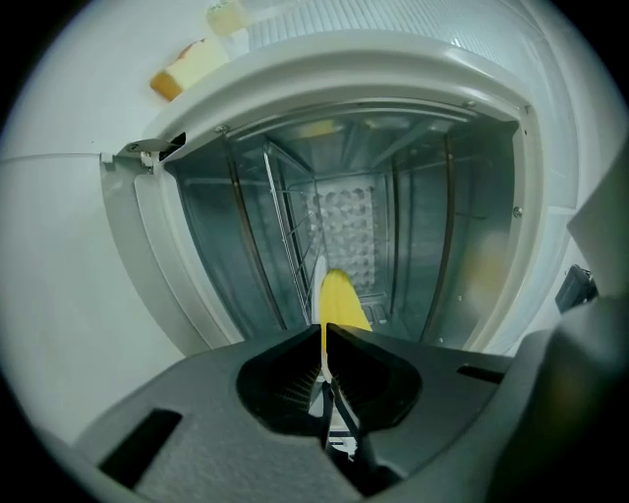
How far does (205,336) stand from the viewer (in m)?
0.11

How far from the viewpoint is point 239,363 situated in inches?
2.00

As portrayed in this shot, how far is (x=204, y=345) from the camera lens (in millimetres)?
108

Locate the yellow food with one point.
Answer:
(339, 298)

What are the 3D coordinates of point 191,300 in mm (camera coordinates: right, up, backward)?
(-105, -40, -97)

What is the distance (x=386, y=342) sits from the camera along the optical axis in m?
0.07

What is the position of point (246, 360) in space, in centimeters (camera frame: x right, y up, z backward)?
(-3.2, -4.8, -5.3)

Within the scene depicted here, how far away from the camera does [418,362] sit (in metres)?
0.04

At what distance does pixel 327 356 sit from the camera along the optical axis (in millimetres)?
99

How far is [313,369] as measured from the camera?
0.09 m

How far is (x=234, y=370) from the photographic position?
0.148 feet
